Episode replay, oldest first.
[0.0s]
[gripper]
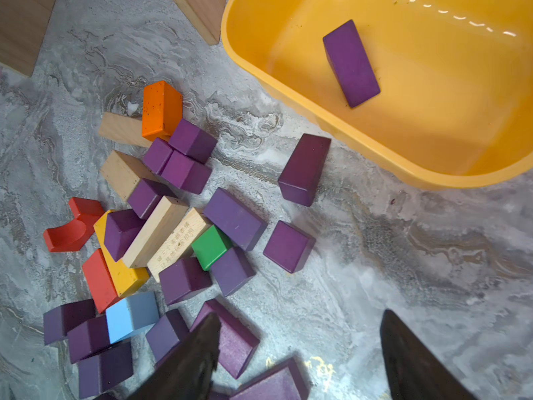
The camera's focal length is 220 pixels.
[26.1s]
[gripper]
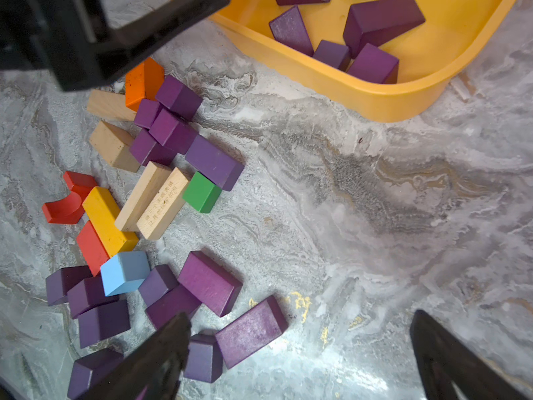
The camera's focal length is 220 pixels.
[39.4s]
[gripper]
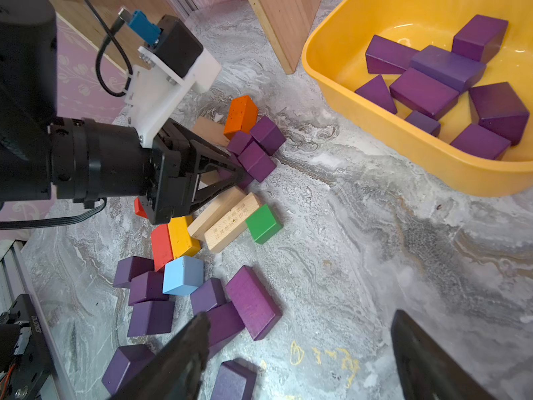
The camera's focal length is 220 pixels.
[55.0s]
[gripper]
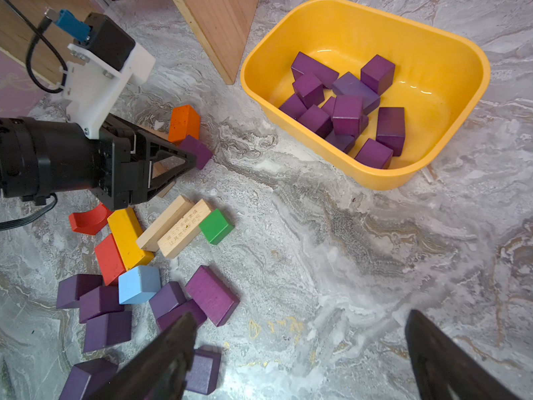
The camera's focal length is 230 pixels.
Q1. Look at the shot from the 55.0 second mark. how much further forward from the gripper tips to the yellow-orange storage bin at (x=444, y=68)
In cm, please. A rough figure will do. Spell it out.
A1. Twenty-one centimetres

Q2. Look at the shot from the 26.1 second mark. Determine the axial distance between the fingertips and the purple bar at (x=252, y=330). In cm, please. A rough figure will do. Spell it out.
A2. Six centimetres

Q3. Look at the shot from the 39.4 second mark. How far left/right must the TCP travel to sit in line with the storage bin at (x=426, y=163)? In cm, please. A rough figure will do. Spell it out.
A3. Ten centimetres right

